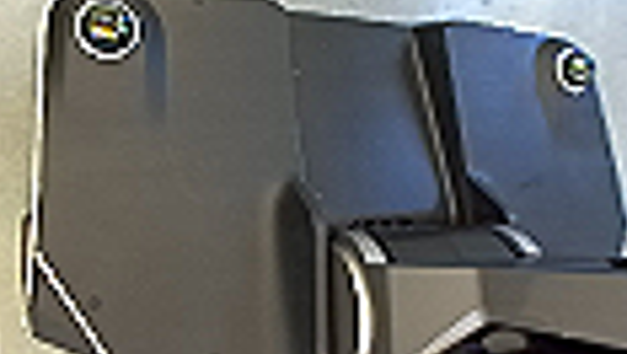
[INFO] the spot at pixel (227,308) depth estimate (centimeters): 40.6
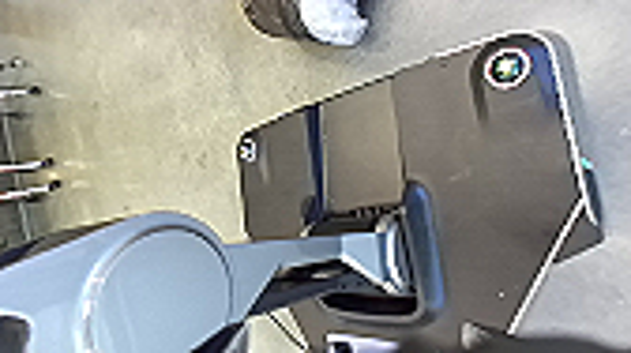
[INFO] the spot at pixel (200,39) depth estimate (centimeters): 124.7
